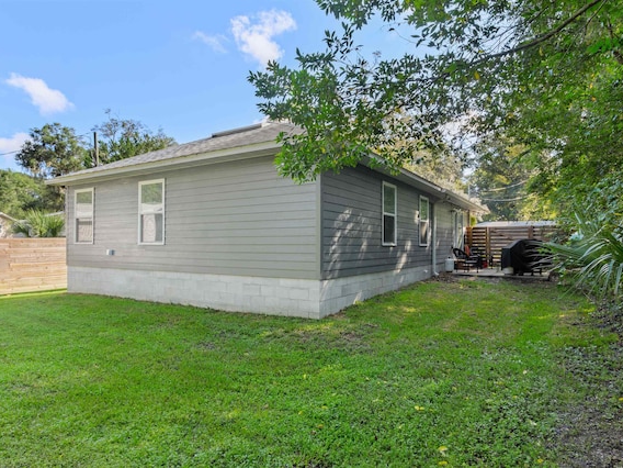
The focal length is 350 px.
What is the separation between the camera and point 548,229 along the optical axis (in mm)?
13077

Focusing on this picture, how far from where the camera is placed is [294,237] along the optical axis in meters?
5.96

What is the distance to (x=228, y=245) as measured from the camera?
263 inches

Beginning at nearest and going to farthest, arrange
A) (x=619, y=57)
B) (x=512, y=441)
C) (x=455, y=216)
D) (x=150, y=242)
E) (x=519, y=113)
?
(x=512, y=441) < (x=619, y=57) < (x=519, y=113) < (x=150, y=242) < (x=455, y=216)

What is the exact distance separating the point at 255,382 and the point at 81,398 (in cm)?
147

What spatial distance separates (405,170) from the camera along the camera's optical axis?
768 cm

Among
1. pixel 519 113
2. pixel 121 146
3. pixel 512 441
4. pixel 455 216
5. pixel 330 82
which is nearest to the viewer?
pixel 512 441

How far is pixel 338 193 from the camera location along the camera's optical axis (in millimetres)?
6241

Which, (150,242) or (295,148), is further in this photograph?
(150,242)

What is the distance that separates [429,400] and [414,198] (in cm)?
749

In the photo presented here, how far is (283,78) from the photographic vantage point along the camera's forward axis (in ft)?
9.67

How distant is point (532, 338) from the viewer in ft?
14.9

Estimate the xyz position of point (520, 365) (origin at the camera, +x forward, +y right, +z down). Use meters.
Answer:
(3.61, 2.12, 1.33)

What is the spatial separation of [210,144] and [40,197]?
26.4m

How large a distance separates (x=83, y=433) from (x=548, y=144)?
795 centimetres

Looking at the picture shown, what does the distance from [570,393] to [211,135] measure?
932 cm

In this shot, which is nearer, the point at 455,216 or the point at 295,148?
the point at 295,148

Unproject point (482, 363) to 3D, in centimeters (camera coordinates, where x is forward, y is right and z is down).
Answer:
(372, 179, 135)

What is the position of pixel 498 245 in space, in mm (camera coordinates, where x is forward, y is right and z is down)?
(14566, 7669, 474)

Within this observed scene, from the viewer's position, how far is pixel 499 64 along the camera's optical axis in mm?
3408

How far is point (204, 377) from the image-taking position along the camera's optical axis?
3380 mm

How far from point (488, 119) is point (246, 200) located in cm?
410

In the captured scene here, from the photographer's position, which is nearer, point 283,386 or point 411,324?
point 283,386
